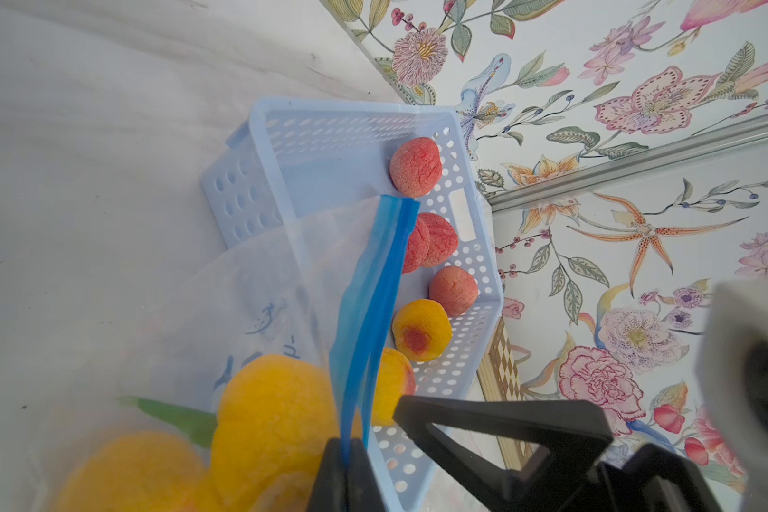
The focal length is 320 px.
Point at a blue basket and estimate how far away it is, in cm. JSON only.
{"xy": [306, 161], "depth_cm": 28.4}
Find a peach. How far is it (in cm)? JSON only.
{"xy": [422, 331], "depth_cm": 32.8}
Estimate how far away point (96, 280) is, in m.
0.164
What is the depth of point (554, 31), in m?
0.444
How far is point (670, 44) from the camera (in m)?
0.454
